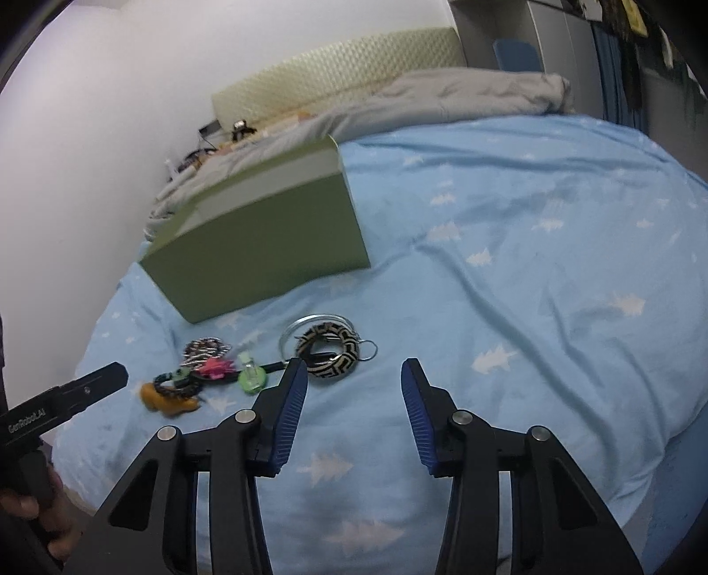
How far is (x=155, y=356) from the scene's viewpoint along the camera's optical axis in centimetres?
27.6

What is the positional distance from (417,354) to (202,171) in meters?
1.255

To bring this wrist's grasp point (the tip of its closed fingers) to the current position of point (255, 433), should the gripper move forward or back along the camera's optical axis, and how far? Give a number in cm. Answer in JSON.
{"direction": "back", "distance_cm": 6.1}

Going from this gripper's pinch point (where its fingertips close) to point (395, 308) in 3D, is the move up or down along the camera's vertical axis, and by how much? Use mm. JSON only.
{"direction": "up", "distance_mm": 26}

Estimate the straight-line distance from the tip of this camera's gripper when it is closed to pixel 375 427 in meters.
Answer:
0.050

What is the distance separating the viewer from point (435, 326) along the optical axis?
196 millimetres

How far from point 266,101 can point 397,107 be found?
1.233 meters

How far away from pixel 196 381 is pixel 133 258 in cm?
129.9

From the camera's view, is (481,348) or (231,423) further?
(481,348)

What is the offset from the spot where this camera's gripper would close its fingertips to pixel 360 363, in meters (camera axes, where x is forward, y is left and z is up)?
(0.063, -0.005, -0.013)

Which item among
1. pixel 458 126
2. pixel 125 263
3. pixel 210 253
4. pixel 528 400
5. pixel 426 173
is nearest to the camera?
pixel 528 400

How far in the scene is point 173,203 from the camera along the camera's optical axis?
689mm

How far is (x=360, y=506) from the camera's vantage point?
119 mm

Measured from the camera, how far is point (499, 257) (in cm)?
22.4

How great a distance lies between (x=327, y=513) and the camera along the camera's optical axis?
0.121 meters

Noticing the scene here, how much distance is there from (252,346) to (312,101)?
174.1 centimetres

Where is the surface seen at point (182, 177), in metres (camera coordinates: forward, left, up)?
(1.302, 1.020, 0.711)

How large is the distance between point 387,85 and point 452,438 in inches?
74.56

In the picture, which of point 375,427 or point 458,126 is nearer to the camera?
point 375,427

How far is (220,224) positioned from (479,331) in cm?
23.4

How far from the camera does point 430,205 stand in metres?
0.322

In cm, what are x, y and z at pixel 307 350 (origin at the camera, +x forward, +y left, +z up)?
(20.2, 3.3, -4.2)

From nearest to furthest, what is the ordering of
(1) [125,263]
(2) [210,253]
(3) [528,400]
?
(3) [528,400]
(2) [210,253]
(1) [125,263]

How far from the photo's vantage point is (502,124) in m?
0.525

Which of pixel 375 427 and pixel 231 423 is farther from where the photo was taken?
pixel 375 427

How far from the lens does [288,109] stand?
1415mm

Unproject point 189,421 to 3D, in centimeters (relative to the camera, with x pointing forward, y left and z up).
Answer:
(19.2, 14.5, -11.3)
